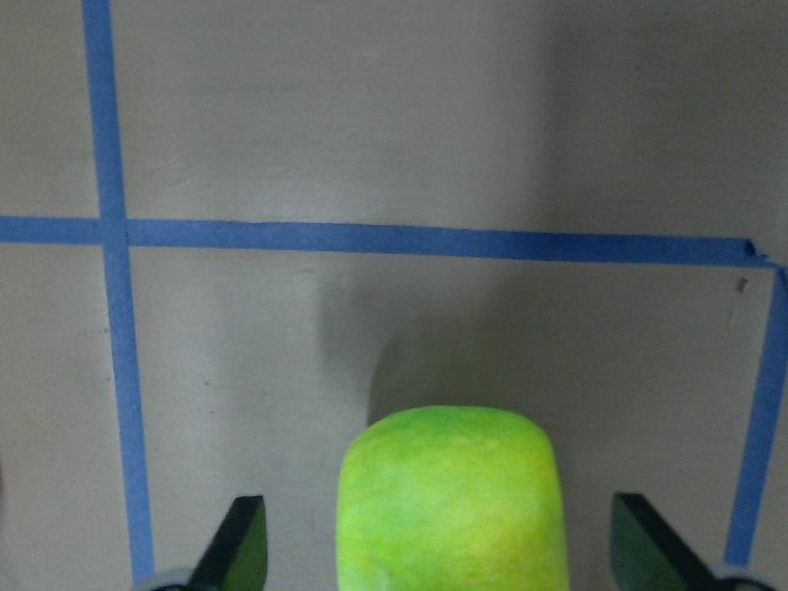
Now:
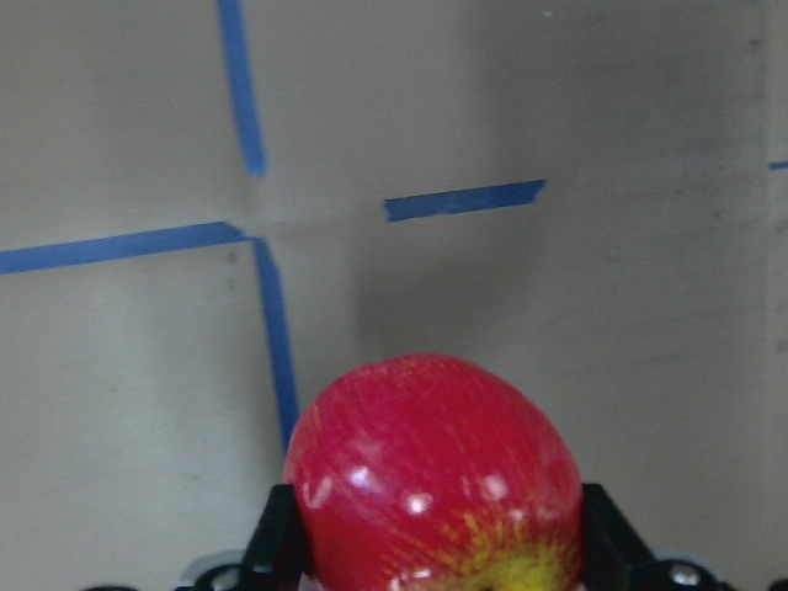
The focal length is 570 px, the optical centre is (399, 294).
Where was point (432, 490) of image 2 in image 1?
out of view
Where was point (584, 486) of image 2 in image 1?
on the gripper
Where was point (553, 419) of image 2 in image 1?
out of view
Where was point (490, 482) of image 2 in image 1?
out of view
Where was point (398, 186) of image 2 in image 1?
out of view
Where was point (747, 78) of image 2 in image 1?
out of view
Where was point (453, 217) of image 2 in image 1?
out of view
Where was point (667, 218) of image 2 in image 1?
out of view
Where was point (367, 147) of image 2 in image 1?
out of view
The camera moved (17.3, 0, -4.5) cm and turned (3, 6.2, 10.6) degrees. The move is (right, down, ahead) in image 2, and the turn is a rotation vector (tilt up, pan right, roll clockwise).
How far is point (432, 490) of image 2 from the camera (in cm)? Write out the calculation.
In image 1: out of view, so can't triangulate
Depth ≈ 12.6 cm
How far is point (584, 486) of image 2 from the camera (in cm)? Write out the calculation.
In image 1: it moves with the camera, so can't triangulate
Depth ≈ 14.9 cm
